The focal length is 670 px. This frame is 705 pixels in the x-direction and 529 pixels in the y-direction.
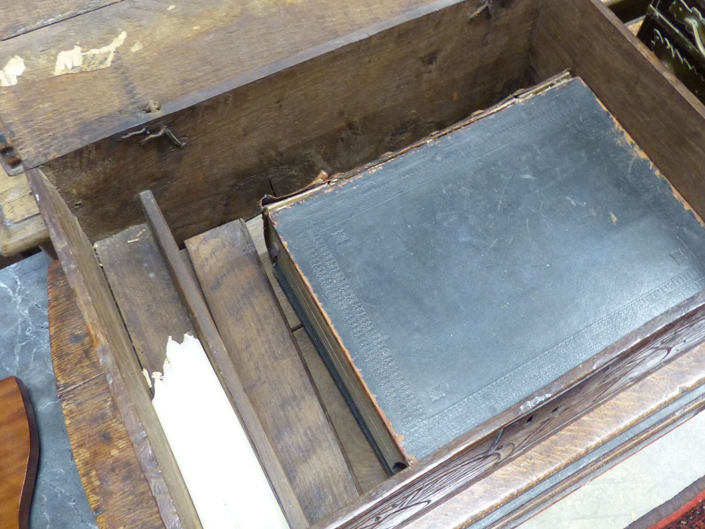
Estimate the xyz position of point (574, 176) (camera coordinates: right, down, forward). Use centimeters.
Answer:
(33, -13, 98)

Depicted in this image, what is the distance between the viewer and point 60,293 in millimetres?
1013

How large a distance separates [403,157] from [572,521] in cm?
72

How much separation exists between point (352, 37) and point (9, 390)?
755mm

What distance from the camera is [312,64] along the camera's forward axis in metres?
0.90

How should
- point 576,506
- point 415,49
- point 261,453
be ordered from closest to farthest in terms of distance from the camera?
1. point 261,453
2. point 415,49
3. point 576,506

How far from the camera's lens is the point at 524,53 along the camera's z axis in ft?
3.77

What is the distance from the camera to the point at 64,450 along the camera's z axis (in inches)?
43.3

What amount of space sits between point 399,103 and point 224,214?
34 centimetres

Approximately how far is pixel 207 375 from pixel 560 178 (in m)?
0.58

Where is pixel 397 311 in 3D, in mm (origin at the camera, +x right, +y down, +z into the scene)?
(59, 61, 866)

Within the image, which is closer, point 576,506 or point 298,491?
point 298,491

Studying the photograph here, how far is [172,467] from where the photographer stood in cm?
79

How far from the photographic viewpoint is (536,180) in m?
0.98

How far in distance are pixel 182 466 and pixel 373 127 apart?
0.60 m

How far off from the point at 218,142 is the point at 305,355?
0.33 meters

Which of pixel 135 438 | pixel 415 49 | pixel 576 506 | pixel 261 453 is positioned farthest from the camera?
pixel 576 506

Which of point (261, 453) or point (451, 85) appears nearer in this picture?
point (261, 453)

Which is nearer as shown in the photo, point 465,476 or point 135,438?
point 135,438

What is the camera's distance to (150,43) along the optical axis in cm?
84

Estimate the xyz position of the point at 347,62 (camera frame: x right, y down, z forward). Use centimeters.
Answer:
(-1, -29, 94)

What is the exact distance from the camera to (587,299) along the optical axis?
88cm

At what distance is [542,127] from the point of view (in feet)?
3.31
